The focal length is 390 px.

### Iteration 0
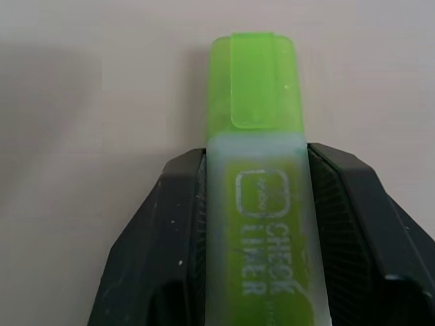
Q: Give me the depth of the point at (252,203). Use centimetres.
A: 8.2cm.
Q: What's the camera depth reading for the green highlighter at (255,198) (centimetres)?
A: 8.3cm.
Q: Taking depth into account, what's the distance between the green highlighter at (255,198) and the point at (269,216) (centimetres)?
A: 0.5cm.

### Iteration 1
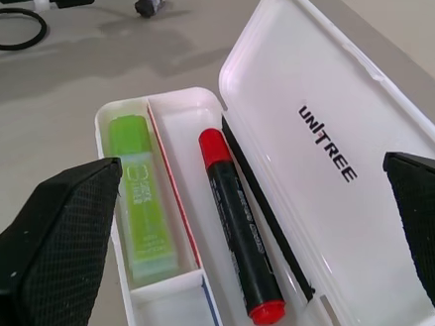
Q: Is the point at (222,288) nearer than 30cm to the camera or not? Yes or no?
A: Yes.
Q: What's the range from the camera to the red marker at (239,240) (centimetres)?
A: 21.5cm.
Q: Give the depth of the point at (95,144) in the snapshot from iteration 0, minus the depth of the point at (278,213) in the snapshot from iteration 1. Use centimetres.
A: -13.0cm.
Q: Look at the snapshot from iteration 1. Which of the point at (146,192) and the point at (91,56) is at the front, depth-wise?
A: The point at (146,192).
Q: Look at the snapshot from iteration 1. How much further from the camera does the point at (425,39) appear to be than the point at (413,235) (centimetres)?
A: 31.2cm.
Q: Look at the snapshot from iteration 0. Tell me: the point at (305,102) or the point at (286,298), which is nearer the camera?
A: The point at (286,298).
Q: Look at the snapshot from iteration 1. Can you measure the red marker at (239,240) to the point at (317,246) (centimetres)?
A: 4.3cm.
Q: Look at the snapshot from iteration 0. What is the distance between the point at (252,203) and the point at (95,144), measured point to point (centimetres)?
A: 4.8cm.
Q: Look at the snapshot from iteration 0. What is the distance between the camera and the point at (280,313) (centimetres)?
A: 7.4cm.
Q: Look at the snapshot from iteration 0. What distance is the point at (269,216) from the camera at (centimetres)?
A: 8.1cm.
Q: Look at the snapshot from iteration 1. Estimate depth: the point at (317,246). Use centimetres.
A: 21.7cm.
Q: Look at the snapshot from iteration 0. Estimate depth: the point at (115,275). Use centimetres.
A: 6.1cm.
